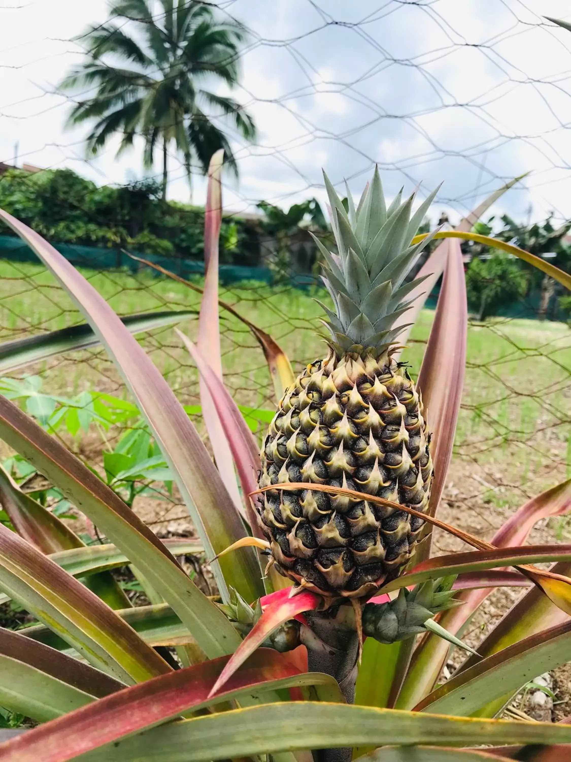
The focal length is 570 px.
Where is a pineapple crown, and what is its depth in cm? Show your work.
Pixel: (371, 267)
Opposite edges: (358, 351), (377, 167)
Apparent size = √((377 - 358)² + (351 - 167)²) = 185 px
True size ≈ 11.2 cm
Depth = focal length · true size / apparent size = 570 · 11.2 / 185 = 34.5 cm
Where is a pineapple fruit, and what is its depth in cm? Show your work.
Pixel: (351, 415)
Opposite edges: (330, 598), (375, 168)
Apparent size = √((375 - 330)² + (598 - 168)²) = 432 px
True size ≈ 25.4 cm
Depth = focal length · true size / apparent size = 570 · 25.4 / 432 = 33.5 cm
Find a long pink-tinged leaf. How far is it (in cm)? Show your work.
Pixel: (212, 328)
Opposite edges: (212, 155), (240, 511)
Apparent size = √((240 - 212)² + (511 - 155)²) = 357 px
True size ≈ 31.2 cm
Depth = focal length · true size / apparent size = 570 · 31.2 / 357 = 49.8 cm
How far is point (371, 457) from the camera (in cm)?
32.4
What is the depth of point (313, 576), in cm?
33.4
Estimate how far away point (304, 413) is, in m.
0.335
